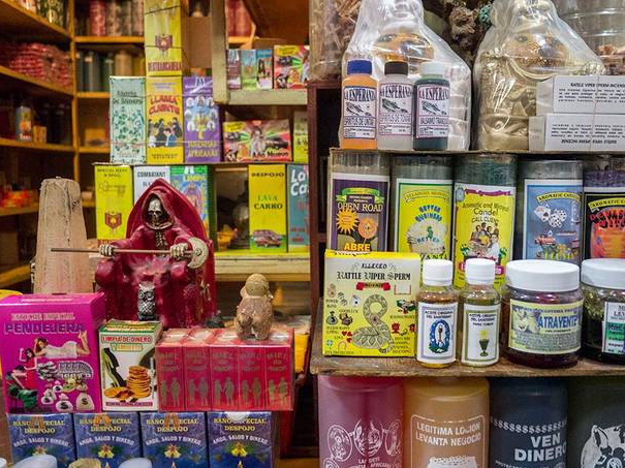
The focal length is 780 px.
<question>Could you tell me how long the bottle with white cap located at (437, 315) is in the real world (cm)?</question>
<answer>9.7 cm</answer>
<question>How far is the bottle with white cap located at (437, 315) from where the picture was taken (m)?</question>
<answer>0.697 m</answer>
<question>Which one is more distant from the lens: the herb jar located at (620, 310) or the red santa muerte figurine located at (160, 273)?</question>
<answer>The red santa muerte figurine</answer>
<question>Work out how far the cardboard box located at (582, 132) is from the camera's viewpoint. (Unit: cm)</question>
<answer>75.6 cm</answer>
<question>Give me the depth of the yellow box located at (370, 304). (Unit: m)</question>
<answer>0.735 m</answer>
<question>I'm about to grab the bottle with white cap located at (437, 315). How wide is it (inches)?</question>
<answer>1.4 in</answer>
